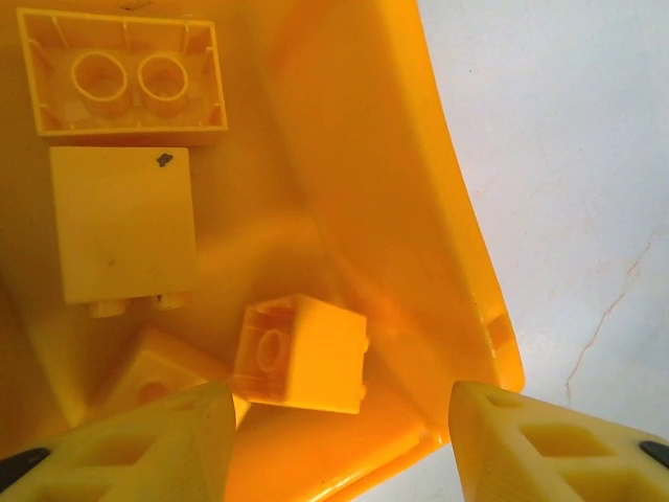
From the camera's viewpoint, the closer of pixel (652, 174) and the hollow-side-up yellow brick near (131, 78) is the hollow-side-up yellow brick near (131, 78).
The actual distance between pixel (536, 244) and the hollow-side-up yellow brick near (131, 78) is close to one hundred eighty-five millimetres.
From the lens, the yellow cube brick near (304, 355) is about one hundred twenty-four millimetres away.
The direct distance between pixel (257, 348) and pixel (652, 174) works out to two hundred forty-four millimetres.
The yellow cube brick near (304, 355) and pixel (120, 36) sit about one hundred three millimetres from each other.
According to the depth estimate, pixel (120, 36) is one hundred eleven millimetres from the camera.
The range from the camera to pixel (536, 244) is two hundred two millimetres.
